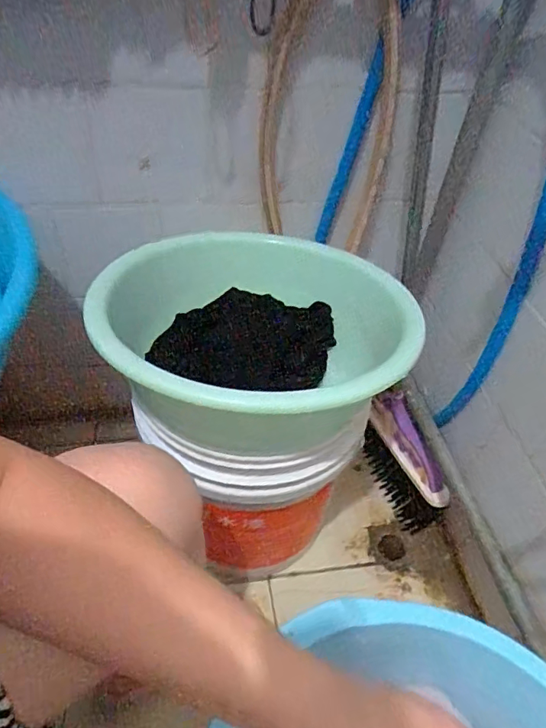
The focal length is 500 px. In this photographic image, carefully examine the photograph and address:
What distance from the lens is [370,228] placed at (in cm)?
76.0

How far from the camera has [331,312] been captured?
0.701m

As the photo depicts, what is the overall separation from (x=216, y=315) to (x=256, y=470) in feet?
0.630

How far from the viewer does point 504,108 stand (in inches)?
25.42

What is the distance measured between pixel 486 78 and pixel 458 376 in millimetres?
395

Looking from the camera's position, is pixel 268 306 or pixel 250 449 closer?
pixel 250 449

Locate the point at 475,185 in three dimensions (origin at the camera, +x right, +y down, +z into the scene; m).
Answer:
(0.283, -0.249, 0.717)

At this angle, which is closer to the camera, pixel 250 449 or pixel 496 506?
pixel 250 449

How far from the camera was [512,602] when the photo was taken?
0.630m

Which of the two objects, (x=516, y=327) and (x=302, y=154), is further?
(x=302, y=154)

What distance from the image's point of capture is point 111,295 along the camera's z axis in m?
0.626

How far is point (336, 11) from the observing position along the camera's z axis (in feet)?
1.834

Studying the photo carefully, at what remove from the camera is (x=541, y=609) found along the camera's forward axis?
61.3 centimetres

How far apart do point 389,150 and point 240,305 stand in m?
0.302

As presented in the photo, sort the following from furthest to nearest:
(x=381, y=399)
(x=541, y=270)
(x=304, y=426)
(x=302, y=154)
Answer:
(x=381, y=399)
(x=302, y=154)
(x=541, y=270)
(x=304, y=426)

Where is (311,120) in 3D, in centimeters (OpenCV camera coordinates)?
(5.4, -33.7, 70.9)

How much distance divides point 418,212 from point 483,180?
3.68 inches

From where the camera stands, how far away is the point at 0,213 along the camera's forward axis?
0.532 m

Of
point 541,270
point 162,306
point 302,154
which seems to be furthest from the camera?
point 302,154

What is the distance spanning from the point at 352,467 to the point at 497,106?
23.63 inches

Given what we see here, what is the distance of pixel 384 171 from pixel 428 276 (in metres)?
0.182

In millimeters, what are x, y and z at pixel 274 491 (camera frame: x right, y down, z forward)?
(2, 144, 566)

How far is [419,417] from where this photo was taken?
0.832 meters
